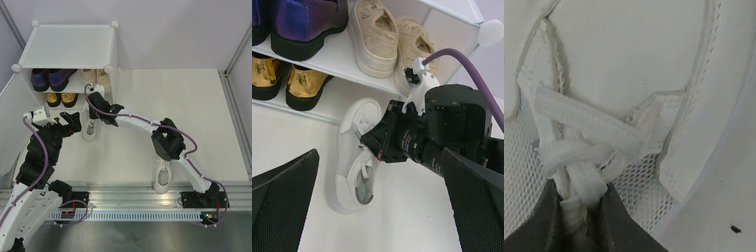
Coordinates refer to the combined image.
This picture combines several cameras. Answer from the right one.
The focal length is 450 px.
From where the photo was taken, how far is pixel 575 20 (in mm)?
148

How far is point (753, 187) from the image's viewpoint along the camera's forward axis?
213 millimetres

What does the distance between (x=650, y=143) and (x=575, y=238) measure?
3.8 cm

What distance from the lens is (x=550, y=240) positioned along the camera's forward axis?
95 mm

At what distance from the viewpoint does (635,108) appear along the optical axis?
141mm

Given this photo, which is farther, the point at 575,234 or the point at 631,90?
the point at 631,90

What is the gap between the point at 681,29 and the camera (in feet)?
0.45

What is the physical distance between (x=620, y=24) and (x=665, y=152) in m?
0.04

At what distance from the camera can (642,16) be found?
0.14 meters

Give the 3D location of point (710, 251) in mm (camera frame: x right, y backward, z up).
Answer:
(37, -215, -59)

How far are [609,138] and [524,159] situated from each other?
33 mm

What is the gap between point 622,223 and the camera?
0.11 metres

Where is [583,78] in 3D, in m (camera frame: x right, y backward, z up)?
(-0.015, -0.146, 0.016)

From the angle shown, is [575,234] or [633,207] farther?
[633,207]

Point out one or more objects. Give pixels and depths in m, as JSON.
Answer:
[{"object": "white sneaker", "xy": [647, 12], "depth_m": 0.140}]

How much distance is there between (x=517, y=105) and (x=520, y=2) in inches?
4.36

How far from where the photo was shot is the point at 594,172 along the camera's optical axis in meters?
0.13

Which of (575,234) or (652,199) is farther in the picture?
(652,199)
